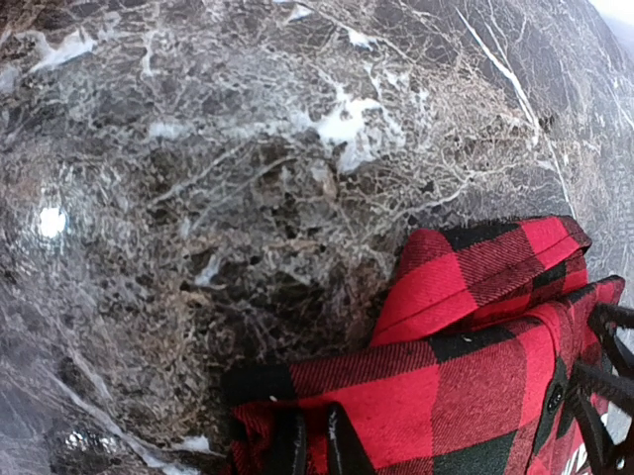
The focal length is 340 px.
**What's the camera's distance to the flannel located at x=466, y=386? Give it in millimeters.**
Approx. 91 millimeters.

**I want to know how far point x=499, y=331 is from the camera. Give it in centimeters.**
Approx. 10.1 centimeters.

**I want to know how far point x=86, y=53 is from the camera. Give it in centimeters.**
Approx. 7.2 centimeters.

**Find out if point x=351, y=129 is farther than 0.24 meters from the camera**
No.

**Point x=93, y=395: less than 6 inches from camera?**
Yes.

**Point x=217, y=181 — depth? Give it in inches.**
Approx. 3.5 inches.

